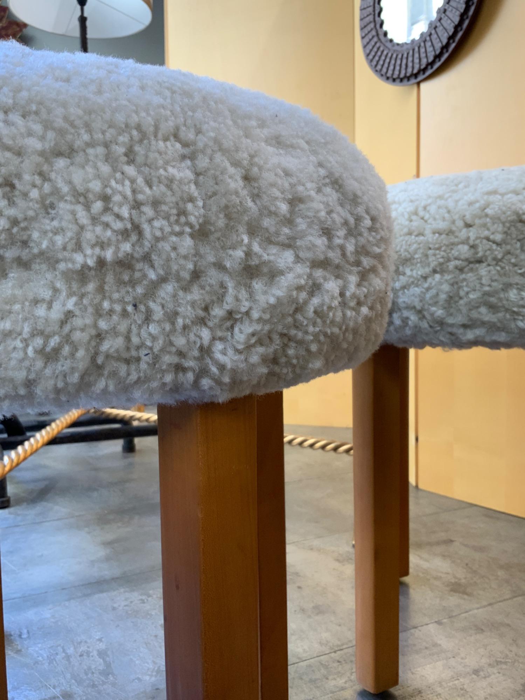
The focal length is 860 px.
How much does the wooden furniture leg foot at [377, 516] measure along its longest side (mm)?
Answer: 340 millimetres
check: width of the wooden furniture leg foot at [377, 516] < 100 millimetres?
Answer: Yes
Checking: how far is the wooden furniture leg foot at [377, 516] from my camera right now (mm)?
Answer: 857 millimetres
